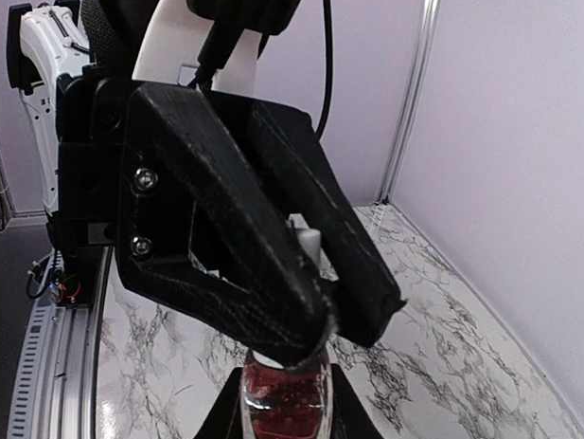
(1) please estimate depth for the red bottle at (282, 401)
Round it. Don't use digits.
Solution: three inches
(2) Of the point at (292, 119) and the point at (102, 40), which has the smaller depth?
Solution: the point at (292, 119)
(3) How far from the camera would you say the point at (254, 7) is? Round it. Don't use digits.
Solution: four inches
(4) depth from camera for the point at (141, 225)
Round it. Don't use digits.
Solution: three inches
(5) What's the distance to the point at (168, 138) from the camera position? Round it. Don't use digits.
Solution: three inches
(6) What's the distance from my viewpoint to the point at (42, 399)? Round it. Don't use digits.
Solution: twelve inches
